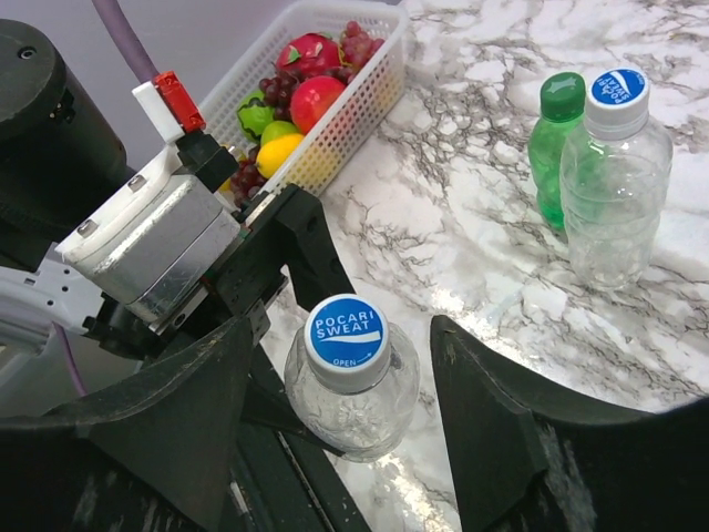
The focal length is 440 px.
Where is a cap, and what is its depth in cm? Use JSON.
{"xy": [348, 349], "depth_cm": 14.3}
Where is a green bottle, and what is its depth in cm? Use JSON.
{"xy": [562, 94], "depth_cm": 30.4}
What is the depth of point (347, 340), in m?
0.144
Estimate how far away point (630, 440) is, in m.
0.044
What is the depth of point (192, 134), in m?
0.140
